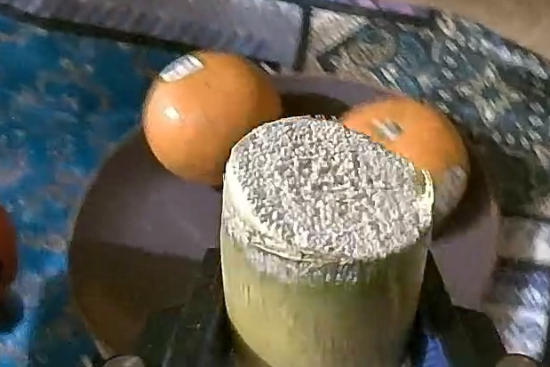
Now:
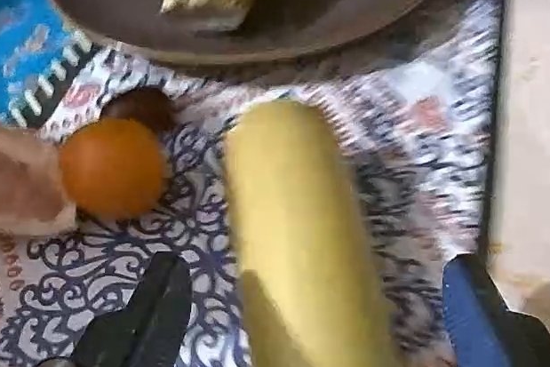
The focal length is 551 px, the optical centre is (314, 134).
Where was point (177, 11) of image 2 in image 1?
hidden
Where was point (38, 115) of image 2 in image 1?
out of view
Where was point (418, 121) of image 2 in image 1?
out of view
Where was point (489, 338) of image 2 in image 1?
on the gripper
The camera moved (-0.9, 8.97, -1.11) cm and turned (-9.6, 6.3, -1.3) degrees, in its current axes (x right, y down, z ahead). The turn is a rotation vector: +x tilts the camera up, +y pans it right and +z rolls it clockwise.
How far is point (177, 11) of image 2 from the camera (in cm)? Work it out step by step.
Same point in image 1: hidden, so can't triangulate
Depth by eye ≈ 19.6 cm
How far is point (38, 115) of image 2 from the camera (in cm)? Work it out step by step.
Same point in image 1: out of view, so can't triangulate
Depth by eye ≈ 19.9 cm
